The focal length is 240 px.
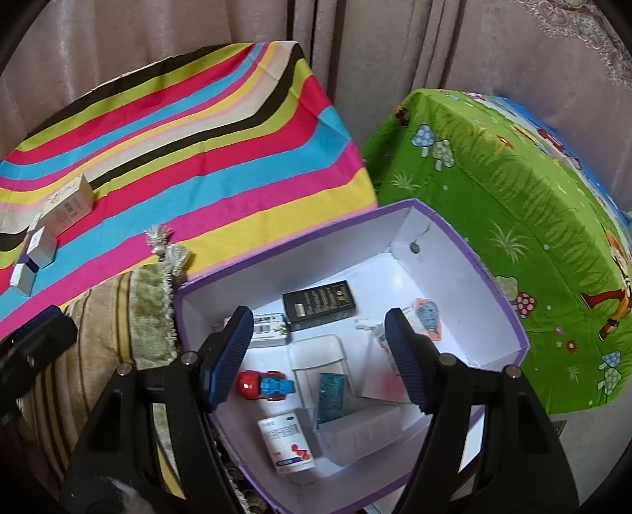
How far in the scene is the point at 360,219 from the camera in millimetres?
267

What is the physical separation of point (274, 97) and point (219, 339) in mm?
429

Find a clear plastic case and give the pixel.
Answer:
(320, 356)

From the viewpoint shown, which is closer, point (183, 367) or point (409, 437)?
point (183, 367)

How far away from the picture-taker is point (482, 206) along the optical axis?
1.169 feet

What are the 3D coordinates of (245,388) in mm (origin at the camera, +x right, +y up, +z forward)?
(-80, -151, 219)

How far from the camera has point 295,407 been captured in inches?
9.10

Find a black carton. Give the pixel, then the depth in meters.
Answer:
(320, 304), 0.274 meters

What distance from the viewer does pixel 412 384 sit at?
0.073 meters

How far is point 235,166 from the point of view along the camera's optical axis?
0.312m

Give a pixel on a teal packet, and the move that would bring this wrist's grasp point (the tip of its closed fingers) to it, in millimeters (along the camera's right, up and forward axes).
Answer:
(331, 395), offset (12, -119, 92)

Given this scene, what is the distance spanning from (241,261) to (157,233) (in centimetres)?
10.3

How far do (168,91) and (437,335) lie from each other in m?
0.786

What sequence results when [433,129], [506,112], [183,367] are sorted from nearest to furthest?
1. [183,367]
2. [433,129]
3. [506,112]

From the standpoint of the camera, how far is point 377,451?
0.588ft

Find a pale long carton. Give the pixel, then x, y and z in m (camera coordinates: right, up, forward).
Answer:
(363,435), at (0.042, -0.181, 0.179)

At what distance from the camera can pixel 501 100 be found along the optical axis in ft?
1.707

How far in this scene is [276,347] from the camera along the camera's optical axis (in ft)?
0.891

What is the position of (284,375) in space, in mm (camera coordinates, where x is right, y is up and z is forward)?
(-41, -147, 250)

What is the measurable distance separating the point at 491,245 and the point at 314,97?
0.396 metres

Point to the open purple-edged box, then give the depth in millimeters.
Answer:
(466,253), 250 millimeters

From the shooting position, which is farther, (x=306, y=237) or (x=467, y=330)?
(x=467, y=330)

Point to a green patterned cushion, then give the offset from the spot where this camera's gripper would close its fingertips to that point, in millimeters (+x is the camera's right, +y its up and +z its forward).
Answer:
[493,205], offset (297, 107, 205)
